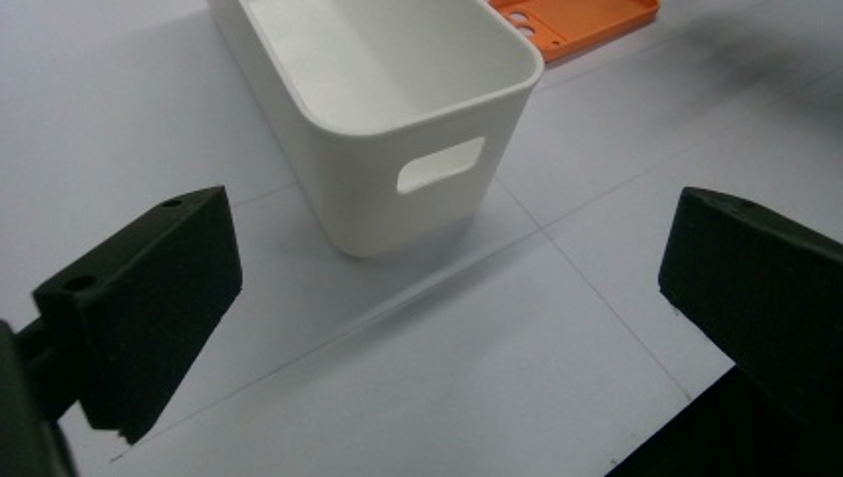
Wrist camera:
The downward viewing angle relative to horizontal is 57 deg.
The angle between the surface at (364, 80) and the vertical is 88 deg.
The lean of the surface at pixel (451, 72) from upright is 1 deg.
